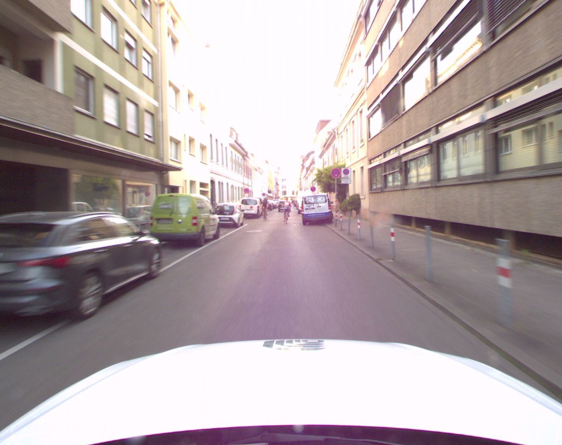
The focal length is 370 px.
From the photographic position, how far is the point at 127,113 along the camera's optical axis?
15.6 m

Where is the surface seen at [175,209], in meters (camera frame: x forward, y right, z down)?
(12.43, -3.51, -0.47)

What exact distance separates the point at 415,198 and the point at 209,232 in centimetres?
793

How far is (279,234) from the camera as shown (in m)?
16.1

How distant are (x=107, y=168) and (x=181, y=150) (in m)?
8.49

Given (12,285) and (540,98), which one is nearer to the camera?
(12,285)

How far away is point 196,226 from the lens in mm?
12552

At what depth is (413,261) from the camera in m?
8.35

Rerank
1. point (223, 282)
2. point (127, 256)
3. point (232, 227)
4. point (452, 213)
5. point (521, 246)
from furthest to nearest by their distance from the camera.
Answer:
point (232, 227) → point (452, 213) → point (521, 246) → point (223, 282) → point (127, 256)

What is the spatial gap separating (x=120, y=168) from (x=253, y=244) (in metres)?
6.55

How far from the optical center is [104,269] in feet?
18.4

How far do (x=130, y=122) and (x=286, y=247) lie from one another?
948 centimetres

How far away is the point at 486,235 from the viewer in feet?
31.9

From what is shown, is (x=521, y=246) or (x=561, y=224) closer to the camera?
(x=561, y=224)

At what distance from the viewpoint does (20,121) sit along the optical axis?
7.82 metres

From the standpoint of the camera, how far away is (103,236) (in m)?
5.86

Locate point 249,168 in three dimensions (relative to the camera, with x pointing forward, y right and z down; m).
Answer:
(60.63, -5.11, -8.88)

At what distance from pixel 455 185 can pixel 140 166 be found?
12952 mm

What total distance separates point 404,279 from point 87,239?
526 centimetres

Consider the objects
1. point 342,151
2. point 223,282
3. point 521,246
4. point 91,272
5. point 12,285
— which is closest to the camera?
point 12,285

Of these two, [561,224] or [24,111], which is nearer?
[561,224]

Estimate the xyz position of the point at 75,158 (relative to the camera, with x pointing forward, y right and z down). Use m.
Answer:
(11.74, -6.46, -1.99)

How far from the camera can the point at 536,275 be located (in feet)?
20.8
